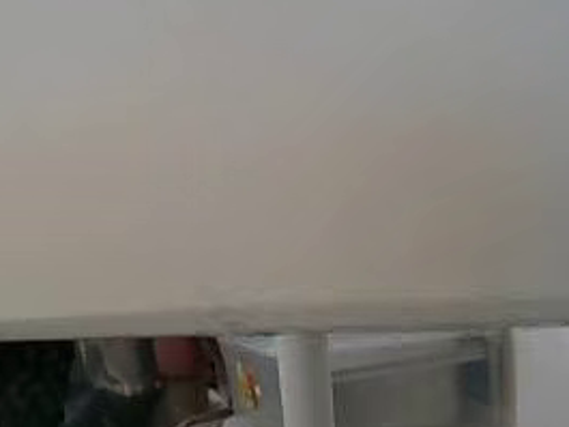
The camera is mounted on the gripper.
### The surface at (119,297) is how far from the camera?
7.0 centimeters, roughly.

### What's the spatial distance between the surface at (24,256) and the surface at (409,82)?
It comes to 3.3 centimeters.

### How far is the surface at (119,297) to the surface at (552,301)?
My estimate is 3.4 centimeters.

